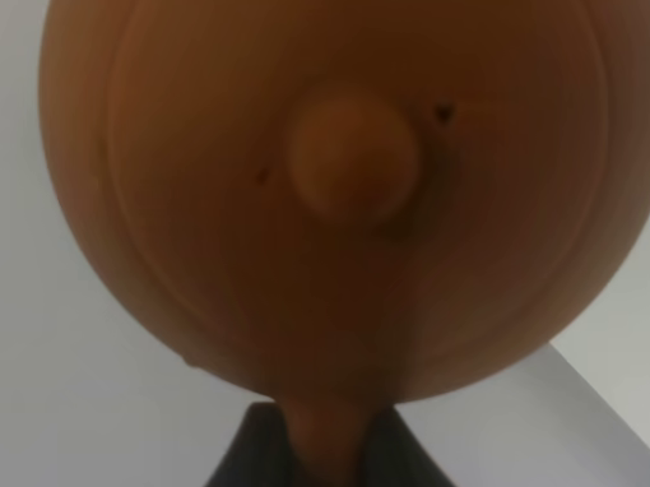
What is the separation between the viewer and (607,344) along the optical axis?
31.8 cm

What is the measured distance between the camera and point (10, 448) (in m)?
0.308

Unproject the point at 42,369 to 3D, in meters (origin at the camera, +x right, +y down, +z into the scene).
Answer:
(-0.113, 0.050, 0.310)

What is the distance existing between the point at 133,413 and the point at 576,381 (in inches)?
7.48

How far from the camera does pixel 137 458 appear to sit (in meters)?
0.316

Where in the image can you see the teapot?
(353, 158)

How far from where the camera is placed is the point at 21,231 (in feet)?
0.993

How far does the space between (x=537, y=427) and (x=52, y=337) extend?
213mm

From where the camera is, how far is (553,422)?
353mm

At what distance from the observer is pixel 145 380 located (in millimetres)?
316

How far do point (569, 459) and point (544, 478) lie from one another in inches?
0.54

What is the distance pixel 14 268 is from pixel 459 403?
19.7 centimetres

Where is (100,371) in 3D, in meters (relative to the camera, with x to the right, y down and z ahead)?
(-0.091, 0.052, 0.313)

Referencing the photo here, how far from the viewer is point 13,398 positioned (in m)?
0.309

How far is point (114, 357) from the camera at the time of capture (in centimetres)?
31.3
